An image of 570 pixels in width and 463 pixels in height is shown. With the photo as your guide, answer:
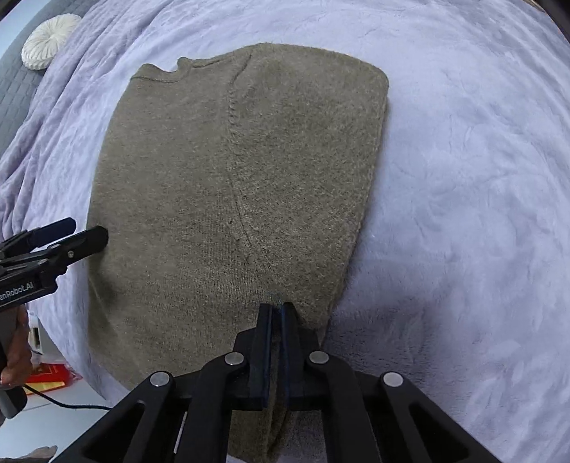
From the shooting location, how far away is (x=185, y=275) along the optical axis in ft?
0.44

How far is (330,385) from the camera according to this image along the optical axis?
6.1 cm

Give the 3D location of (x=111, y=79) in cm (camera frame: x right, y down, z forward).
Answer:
(-27.2, -25.3, 25.3)

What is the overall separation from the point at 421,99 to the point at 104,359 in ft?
1.04

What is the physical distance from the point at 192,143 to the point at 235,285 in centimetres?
10.0

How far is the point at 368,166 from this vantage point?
12.0cm

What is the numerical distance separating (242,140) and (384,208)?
0.09 m

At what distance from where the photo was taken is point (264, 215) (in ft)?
0.41

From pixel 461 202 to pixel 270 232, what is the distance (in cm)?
10.6

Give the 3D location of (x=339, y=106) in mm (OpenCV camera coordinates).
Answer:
(32, -73, 126)

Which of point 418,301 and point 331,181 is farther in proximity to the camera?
point 331,181

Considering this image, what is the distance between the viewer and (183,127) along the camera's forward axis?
0.513 ft

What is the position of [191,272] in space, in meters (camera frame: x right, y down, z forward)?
(-0.055, 0.024, 0.133)

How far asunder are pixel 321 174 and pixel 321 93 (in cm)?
5.4

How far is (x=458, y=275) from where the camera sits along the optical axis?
0.322 feet

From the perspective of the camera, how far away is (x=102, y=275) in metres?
0.15

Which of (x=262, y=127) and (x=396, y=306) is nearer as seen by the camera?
(x=396, y=306)

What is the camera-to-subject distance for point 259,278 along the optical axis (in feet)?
0.40

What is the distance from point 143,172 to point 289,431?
202 mm

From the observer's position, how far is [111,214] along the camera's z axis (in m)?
0.16

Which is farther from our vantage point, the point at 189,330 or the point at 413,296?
the point at 189,330
